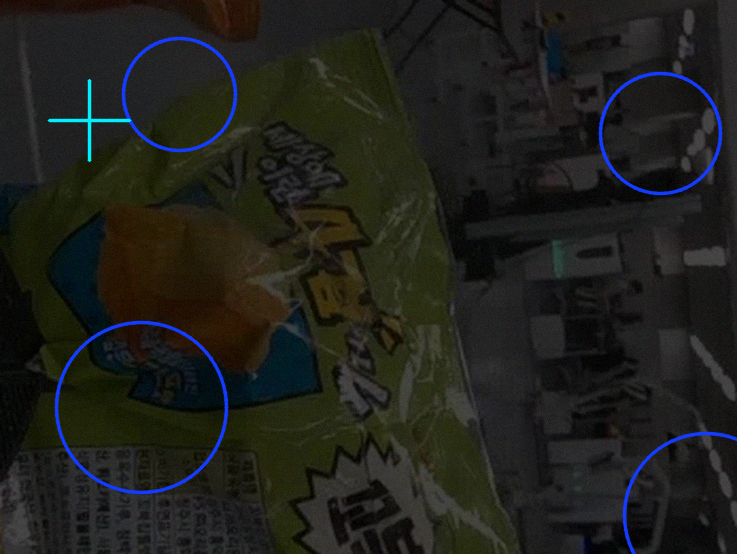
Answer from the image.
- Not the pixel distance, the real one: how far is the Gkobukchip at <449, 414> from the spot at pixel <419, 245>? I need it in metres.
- 0.042 m
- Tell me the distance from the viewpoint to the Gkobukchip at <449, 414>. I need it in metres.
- 0.203 m
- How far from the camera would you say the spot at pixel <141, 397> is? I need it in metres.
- 0.193 m
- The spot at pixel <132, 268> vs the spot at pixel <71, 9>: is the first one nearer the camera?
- yes
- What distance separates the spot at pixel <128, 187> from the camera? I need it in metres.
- 0.211 m
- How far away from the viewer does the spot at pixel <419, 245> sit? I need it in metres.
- 0.209 m
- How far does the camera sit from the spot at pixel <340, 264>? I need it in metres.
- 0.198 m
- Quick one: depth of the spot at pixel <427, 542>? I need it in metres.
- 0.194 m
